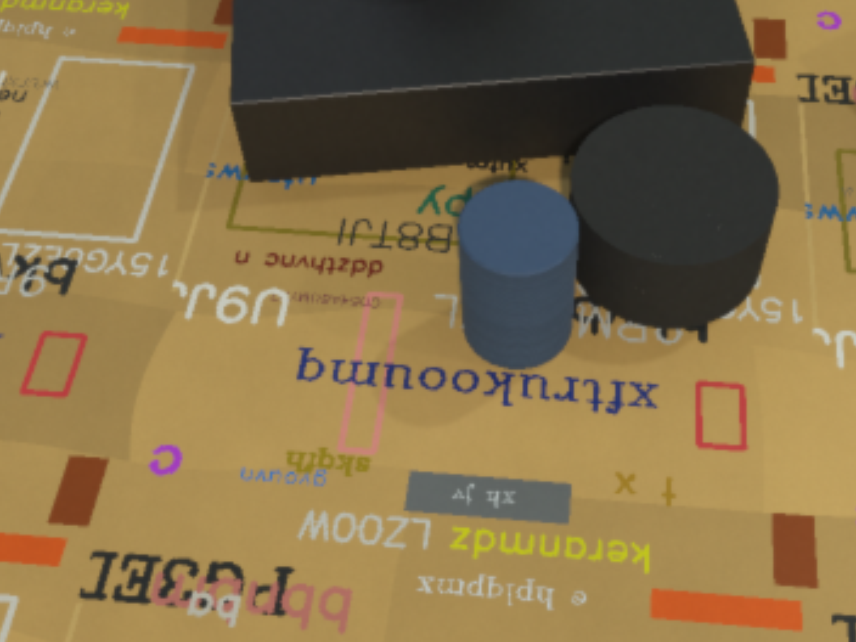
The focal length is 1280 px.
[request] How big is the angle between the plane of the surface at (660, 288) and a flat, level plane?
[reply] approx. 90°
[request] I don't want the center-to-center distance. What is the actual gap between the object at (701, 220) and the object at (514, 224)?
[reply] approx. 7 mm
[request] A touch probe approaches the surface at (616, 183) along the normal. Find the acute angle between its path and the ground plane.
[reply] approx. 90°
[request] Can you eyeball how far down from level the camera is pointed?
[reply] approx. 56°
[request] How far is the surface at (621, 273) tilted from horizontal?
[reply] approx. 90°
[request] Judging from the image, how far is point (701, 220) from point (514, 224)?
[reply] approx. 54 mm
